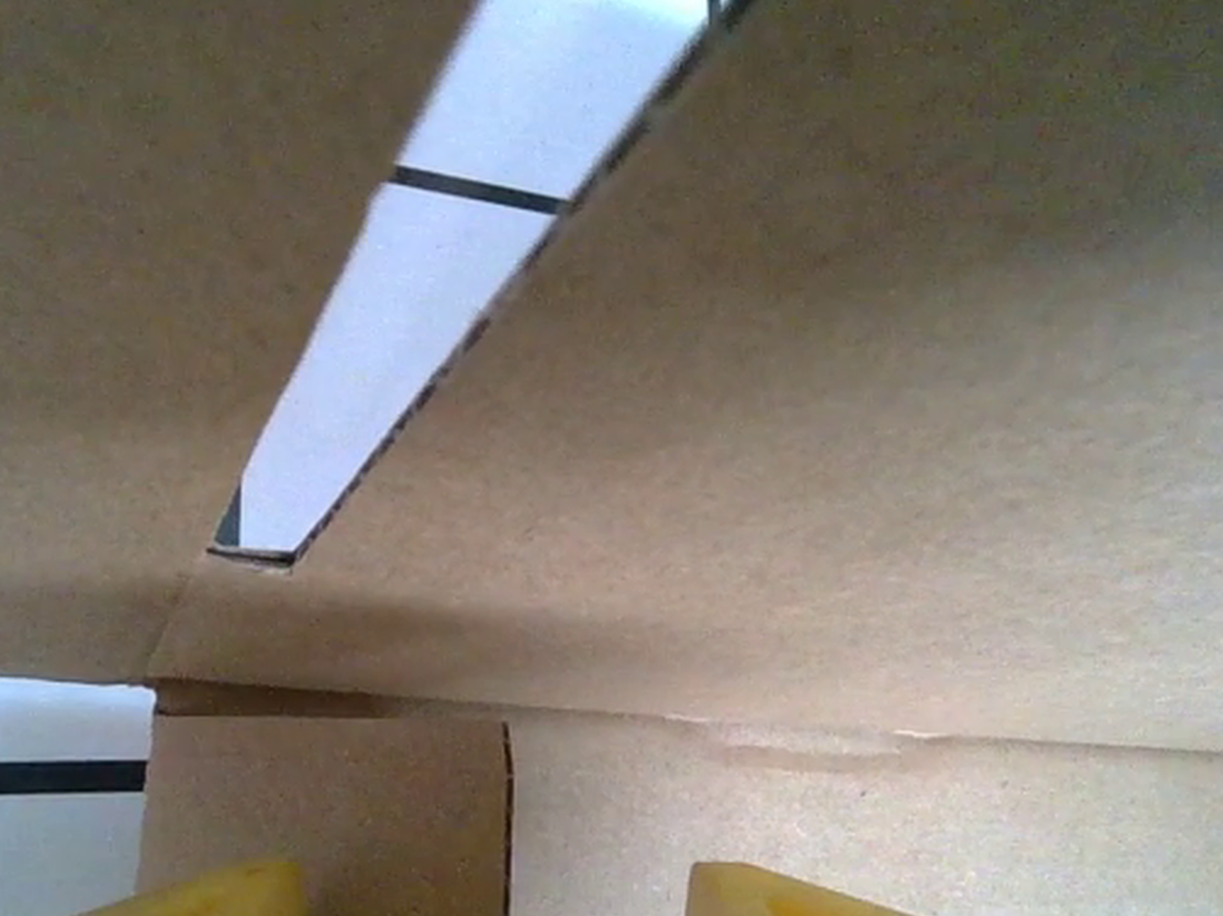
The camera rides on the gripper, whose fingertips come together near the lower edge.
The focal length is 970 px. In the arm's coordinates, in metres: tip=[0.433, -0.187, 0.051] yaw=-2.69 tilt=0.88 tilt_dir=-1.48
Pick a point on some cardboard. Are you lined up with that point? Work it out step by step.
Cardboard: at (391, 812)
Going straight down, the gripper lands at: (376, 905)
Offset right in the image ≈ -0.008 m
Offset up in the image ≈ 0.009 m
Image right, in the arm's axes = (cos(yaw), sin(yaw)) = (cos(-2.69), sin(-2.69)) = (-0.900, -0.436)
Image up, in the arm's axes = (-sin(yaw), cos(yaw)) = (0.436, -0.900)
Move = offset right × image right + offset up × image up = -0.008 × (-0.900, -0.436) + 0.009 × (0.436, -0.900) = (0.011, -0.005) m
Goal = tip + move = (0.433, -0.187) + (0.011, -0.005) = (0.444, -0.192) m
Length of the move = √(0.011² + (-0.005)²) = 0.012 m
Lined up (within 0.02 m)? 0.012 < 0.02, so yes
